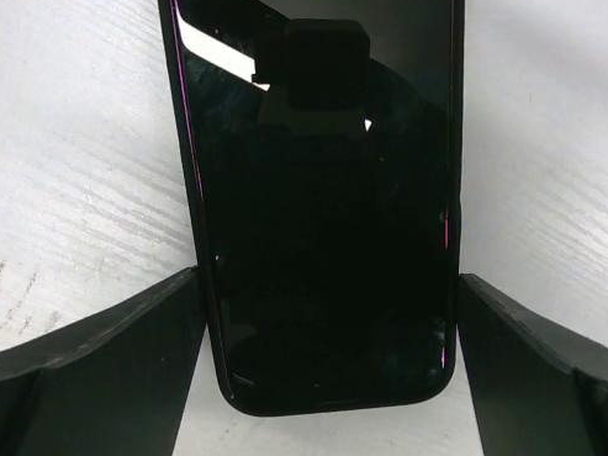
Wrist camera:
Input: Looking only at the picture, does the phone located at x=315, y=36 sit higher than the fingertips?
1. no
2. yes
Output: 2
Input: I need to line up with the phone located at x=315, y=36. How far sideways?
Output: Left by 0.4 cm.
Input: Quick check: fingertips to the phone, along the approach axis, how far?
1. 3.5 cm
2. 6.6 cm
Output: 1
